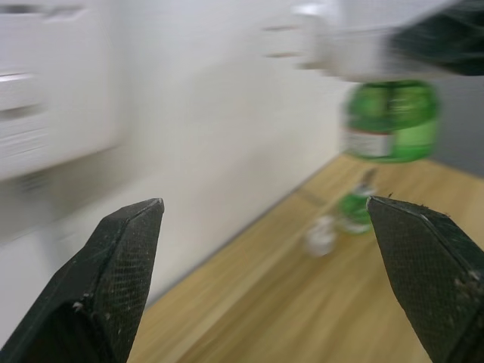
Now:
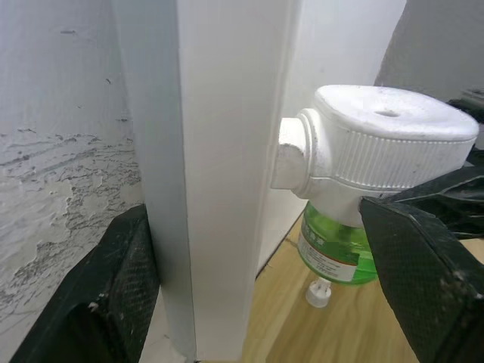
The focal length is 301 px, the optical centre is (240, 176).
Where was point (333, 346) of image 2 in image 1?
[325, 294]
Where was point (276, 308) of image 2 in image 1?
[269, 252]
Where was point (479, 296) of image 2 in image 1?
on the gripper
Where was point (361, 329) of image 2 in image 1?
[362, 280]
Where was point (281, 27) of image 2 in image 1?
out of view
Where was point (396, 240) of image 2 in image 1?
on the gripper
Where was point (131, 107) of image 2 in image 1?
moved
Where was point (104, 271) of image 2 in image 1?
on the gripper
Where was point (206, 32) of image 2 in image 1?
out of view
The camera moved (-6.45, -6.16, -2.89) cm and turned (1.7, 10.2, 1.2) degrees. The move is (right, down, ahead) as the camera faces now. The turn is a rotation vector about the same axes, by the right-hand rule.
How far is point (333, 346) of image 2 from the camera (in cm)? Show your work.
Same point in image 1: (325, 294)
Lens distortion: small
With the camera's turn undone = (325, 294) rotated by (-1.7, -10.2, -1.2) degrees = (272, 299)
Parallax in x = 272 - 333 = -61 px
Pixels from centre = 272 - 240 = 32 px
Depth = (focal length × move right - pixels from centre × move ahead) / parallax = (301 × (-6.45) - 32 × (-2.89)) / (-61) = (-1941.45 - (-92.48)) / (-61) = -1848.97 / (-61) = 30.3 cm
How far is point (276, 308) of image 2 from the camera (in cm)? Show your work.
Same point in image 1: (269, 252)
Lens distortion: small
With the camera's turn undone = (269, 252) rotated by (-1.7, -10.2, -1.2) degrees = (217, 261)
Parallax in x = 217 - 276 = -59 px
Pixels from centre = 217 - 240 = -23 px
Depth = (focal length × move right - pixels from centre × move ahead) / parallax = (301 × (-6.45) - (-23) × (-2.89)) / (-59) = (-1941.45 - 66.47) / (-59) = -2007.92 / (-59) = 34.0 cm
